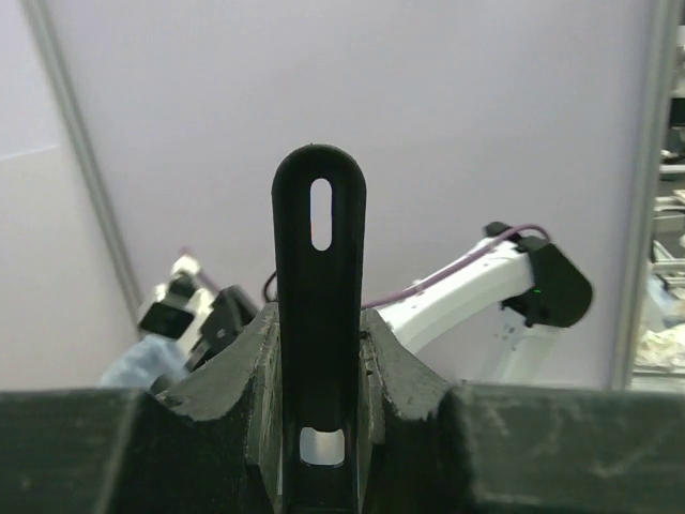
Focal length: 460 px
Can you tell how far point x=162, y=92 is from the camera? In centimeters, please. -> about 85.8 cm
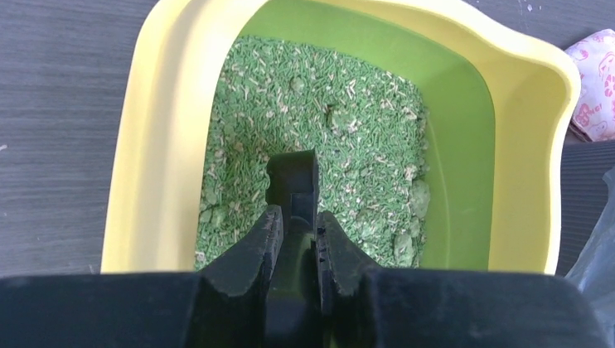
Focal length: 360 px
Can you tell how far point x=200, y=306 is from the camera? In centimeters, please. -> about 4.1 cm
